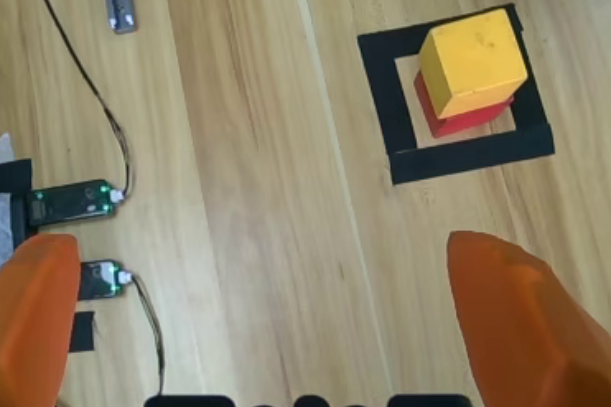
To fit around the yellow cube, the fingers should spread 5.1 cm.
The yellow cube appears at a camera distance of 33.1 cm.
